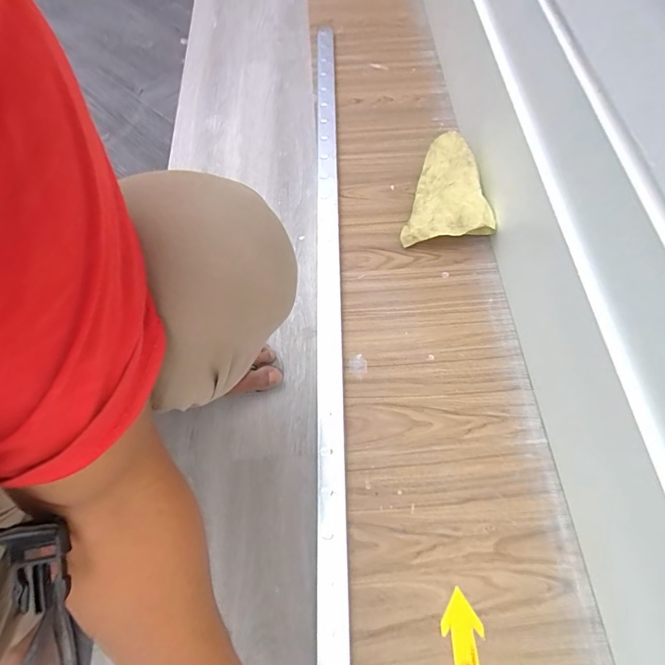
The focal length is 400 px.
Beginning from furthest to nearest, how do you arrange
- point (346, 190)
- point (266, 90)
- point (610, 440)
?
point (266, 90) → point (346, 190) → point (610, 440)

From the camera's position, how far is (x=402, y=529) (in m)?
0.522

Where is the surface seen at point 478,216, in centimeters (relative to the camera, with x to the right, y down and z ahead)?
(23.9, -19.0, 65.4)

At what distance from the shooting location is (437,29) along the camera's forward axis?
885 millimetres

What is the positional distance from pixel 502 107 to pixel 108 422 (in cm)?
76.4

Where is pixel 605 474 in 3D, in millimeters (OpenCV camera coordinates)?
(431, 225, 632)

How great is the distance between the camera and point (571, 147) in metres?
1.060

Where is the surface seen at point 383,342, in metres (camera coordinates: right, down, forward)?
(0.082, 0.016, 0.635)

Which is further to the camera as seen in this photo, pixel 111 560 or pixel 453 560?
pixel 453 560

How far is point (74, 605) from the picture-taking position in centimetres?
26.0

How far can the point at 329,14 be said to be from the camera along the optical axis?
1.047m

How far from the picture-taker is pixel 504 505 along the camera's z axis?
1.740 ft

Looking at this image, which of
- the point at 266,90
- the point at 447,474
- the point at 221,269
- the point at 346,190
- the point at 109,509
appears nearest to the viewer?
the point at 221,269

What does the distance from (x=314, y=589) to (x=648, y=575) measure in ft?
1.555

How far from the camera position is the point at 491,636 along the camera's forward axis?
472 mm

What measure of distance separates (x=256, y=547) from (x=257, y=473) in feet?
0.296

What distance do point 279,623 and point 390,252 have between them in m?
0.562

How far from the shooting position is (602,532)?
616mm

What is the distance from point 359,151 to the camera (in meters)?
0.799

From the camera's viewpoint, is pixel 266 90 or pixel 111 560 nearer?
pixel 111 560

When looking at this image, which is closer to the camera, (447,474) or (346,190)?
(447,474)

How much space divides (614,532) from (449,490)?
28.6 centimetres

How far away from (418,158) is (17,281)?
78.7 cm
